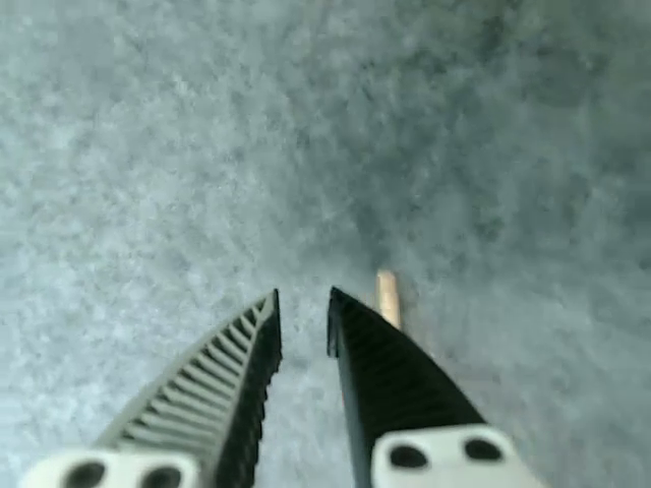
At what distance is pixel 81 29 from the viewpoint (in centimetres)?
13.7

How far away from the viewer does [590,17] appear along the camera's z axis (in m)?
0.116

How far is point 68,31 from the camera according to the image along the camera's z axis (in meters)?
0.137

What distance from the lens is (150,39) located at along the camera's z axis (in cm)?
13.4

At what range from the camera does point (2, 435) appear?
189 millimetres

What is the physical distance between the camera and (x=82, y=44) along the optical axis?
0.452 feet

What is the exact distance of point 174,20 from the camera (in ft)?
0.433

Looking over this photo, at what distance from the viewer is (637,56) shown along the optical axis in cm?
11.6

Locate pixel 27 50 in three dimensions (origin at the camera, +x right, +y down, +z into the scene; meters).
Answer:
(-0.091, -0.061, 0.141)

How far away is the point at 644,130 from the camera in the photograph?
12.1 cm
